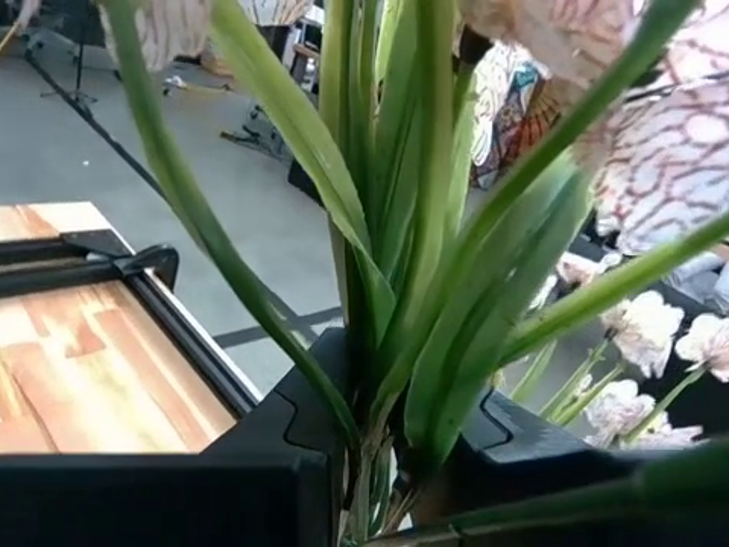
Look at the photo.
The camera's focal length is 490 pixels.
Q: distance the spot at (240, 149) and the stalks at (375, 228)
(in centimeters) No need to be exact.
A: roughly 402 centimeters
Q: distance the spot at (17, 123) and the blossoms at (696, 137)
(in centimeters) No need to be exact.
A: roughly 354 centimeters
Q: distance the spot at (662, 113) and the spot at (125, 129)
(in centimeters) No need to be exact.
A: roughly 376 centimeters
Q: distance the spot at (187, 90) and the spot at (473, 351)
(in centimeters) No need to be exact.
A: roughly 539 centimeters
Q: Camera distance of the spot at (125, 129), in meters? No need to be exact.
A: roughly 3.29 meters
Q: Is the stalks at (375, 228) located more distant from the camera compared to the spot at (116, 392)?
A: no
